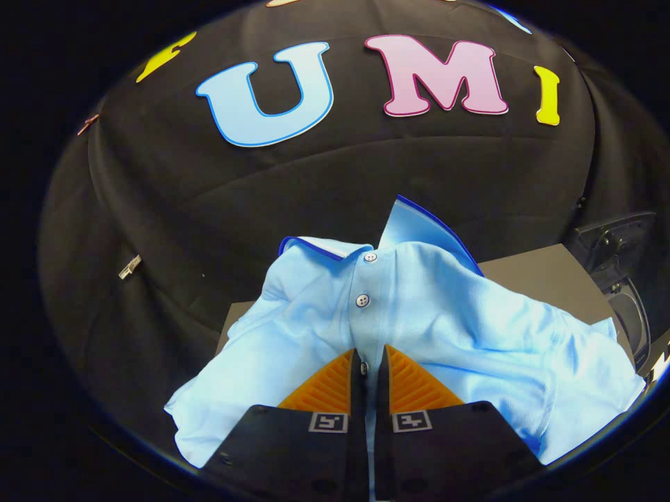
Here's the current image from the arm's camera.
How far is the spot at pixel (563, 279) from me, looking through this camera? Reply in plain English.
Looking through the camera, the spot at pixel (563, 279) is about 140 mm away.
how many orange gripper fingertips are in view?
Two
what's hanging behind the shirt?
A black cloth backdrop with colorful letters on it.
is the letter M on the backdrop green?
No, the M is pink.
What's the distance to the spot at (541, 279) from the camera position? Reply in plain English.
The spot at (541, 279) is at a depth of 154 mm.
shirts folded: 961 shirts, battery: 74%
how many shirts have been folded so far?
961 shirts
